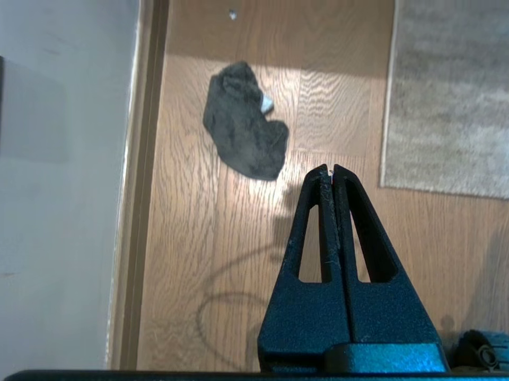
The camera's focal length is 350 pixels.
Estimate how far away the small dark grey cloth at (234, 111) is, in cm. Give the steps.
True size: about 19.4 cm
Endpoints: (212, 76), (276, 178)
Size in pixels = sqrt((276 - 212)^2 + (178 - 76)^2) = 120 px
Distance from the camera = focal length * true size / size in pixels = 350 * 19.4 / 120 = 56.6 cm
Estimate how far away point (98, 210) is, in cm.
47.6
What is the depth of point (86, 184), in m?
0.440
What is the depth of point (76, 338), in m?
0.459
